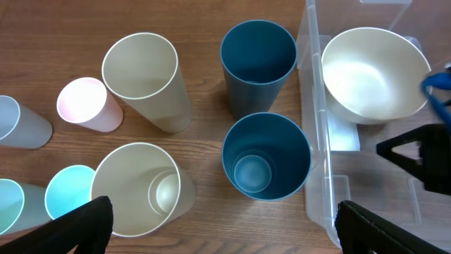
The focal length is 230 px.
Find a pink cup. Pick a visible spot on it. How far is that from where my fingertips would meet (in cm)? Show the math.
Where the fingertips would meet: pixel (224, 208), depth: about 9.5 cm
Pink cup: pixel (88, 108), depth: about 36.5 cm
Forward = object depth - fingertip depth = 36.5 - 9.5 = 27.0 cm
Right of the fingertips: about -22.1 cm
Down from the fingertips: about -6.5 cm
Straight-line distance = sqrt(forward^2 + right^2 + down^2) = sqrt(27.0^2 + (-22.1)^2 + (-6.5)^2) = 35.5 cm
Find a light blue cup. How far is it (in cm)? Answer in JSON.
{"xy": [68, 190], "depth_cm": 33.5}
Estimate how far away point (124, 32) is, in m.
0.49
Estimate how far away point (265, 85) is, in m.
0.26
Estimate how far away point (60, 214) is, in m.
0.31
